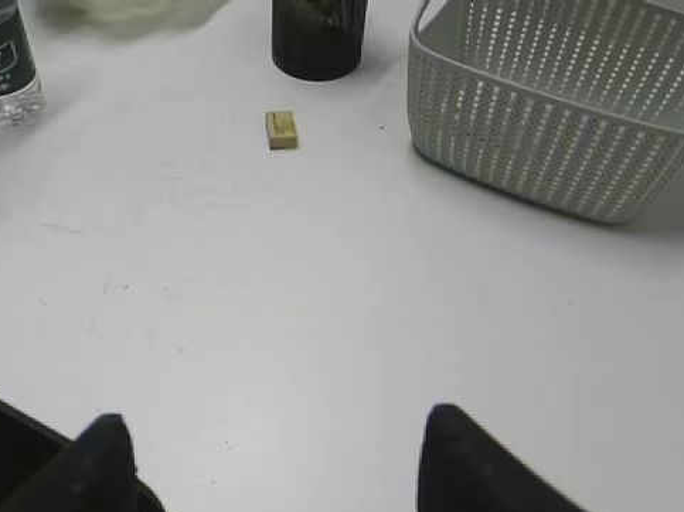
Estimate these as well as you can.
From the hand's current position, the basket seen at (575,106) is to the right.
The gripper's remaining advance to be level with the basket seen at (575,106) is 321 millimetres.
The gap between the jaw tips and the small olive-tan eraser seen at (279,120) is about 441 millimetres.
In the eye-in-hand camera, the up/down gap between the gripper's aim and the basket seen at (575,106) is 13 millimetres up.
